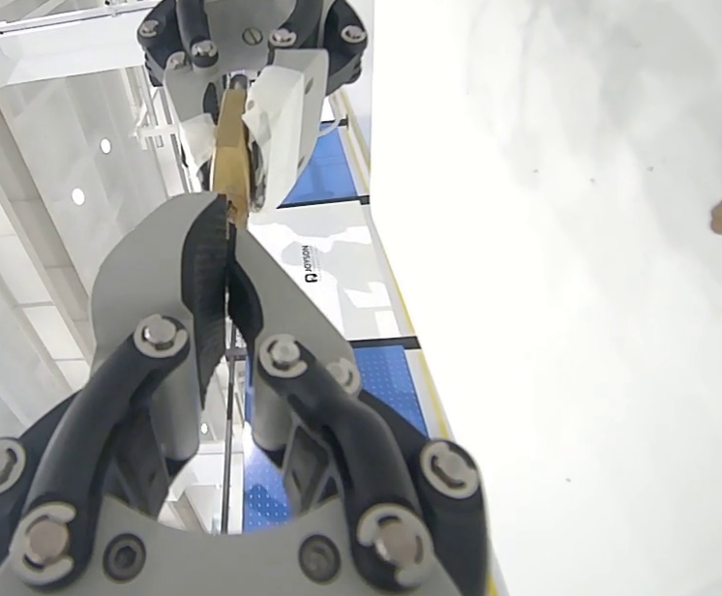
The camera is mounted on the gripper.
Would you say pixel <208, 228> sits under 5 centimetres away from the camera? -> Nope
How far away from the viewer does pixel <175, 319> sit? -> 8.5 centimetres
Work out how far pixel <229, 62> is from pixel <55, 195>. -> 510.3 centimetres
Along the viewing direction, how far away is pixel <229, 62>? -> 15.4 centimetres
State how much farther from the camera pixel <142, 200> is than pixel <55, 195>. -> 145.0 centimetres
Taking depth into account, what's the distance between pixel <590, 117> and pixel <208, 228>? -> 21.3 centimetres
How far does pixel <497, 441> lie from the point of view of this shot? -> 41.6 centimetres
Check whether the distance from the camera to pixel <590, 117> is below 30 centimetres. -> Yep
